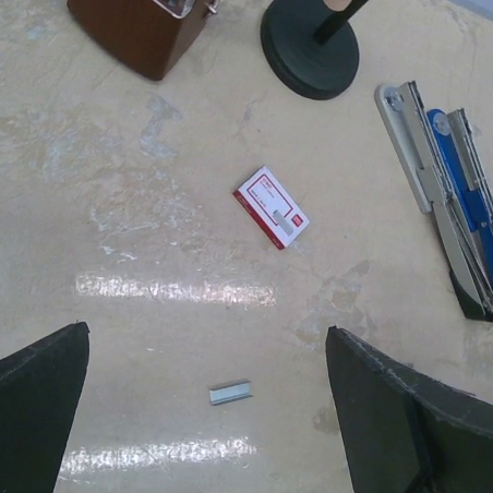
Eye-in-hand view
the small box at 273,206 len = 68 mm
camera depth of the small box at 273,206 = 384 mm
